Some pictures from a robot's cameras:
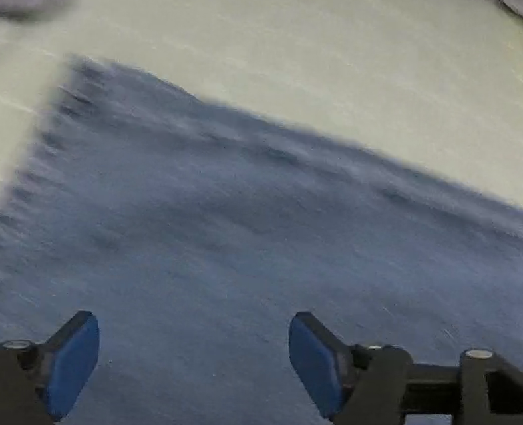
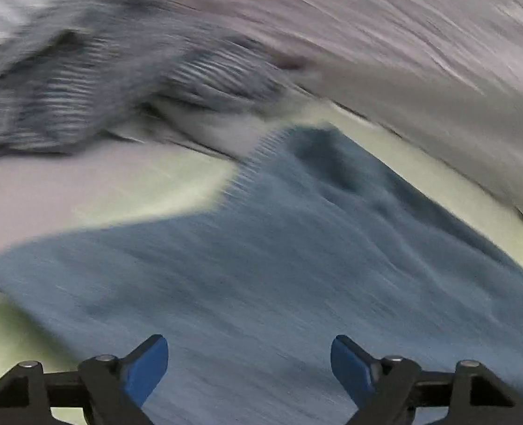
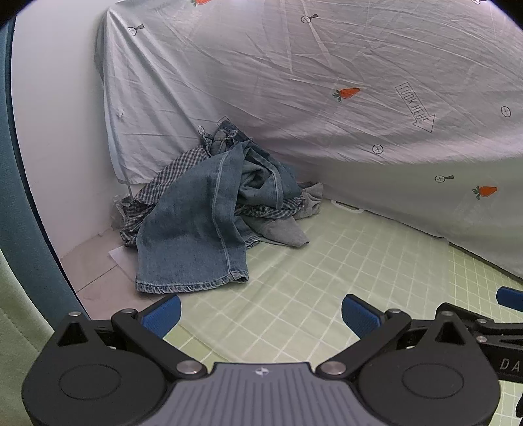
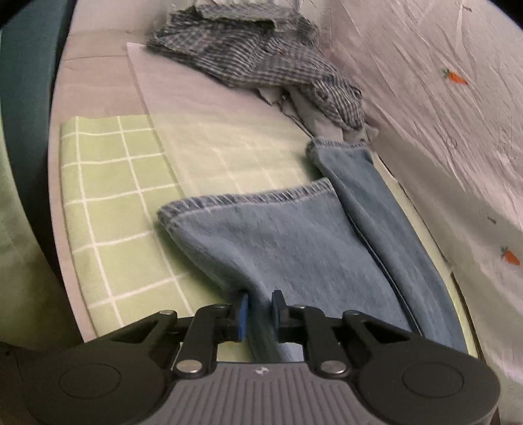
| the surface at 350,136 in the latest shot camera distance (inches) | 17.5 |
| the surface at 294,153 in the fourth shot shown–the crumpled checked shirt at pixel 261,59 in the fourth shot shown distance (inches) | 8.1 |
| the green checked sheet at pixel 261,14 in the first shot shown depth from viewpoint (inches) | 13.4 |
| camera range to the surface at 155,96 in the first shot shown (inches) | 9.1 |
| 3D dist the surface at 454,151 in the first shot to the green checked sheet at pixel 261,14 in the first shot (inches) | 6.5 |
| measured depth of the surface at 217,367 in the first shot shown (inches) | 7.2 |
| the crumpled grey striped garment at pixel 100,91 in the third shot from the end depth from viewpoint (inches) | 13.1 |
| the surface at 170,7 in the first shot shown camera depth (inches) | 12.7 |
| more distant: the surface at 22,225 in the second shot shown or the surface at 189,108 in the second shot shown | surface at 189,108 in the second shot shown |
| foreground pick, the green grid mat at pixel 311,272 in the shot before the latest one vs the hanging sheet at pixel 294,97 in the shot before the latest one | green grid mat |
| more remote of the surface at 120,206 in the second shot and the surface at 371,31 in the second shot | surface at 371,31 in the second shot |
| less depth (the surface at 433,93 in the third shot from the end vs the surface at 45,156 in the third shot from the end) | surface at 45,156 in the third shot from the end |
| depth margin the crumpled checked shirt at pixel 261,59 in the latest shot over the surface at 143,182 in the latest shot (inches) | 6.5 |
